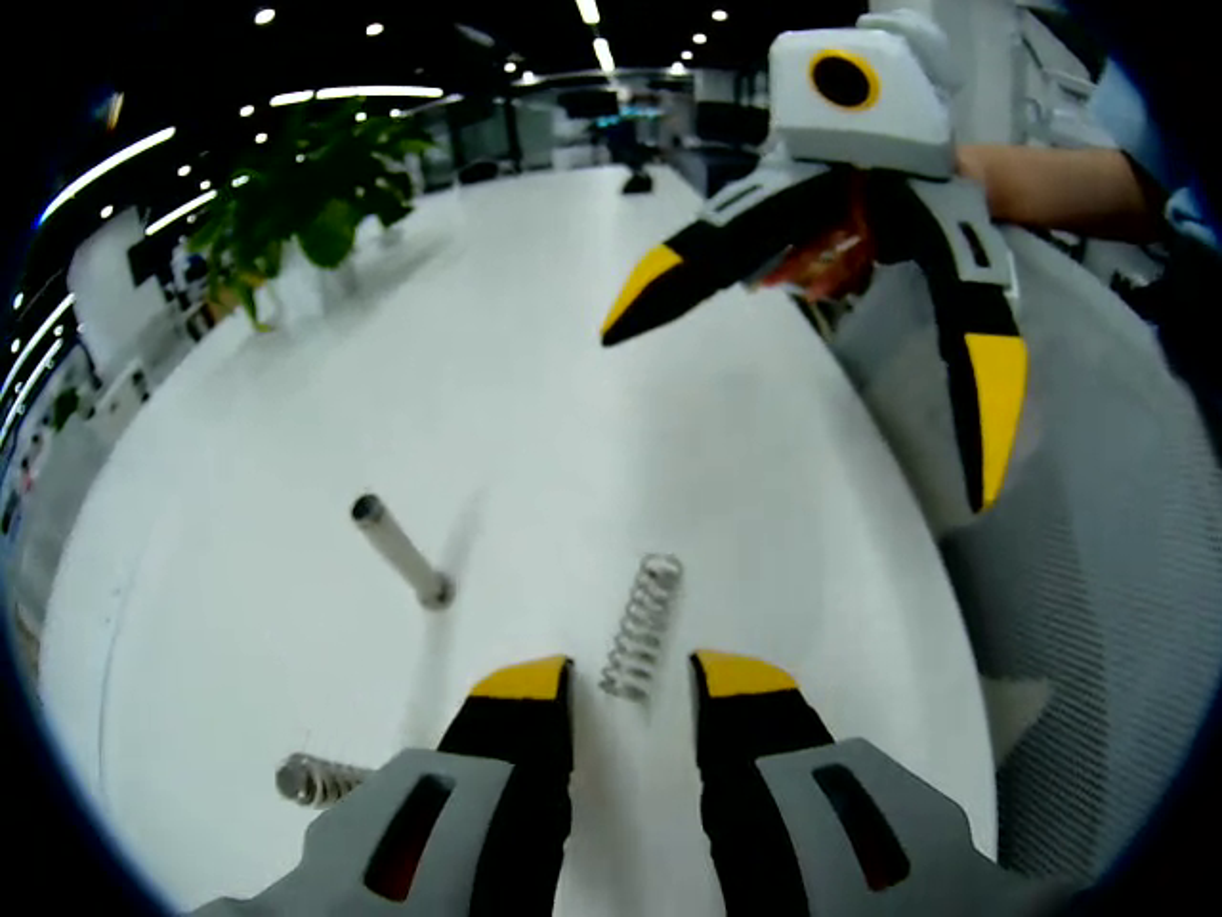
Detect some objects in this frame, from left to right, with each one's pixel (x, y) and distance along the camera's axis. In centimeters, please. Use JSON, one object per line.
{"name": "metal pin", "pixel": [434, 591], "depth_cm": 14.0}
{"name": "metal spring", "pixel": [634, 658], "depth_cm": 12.9}

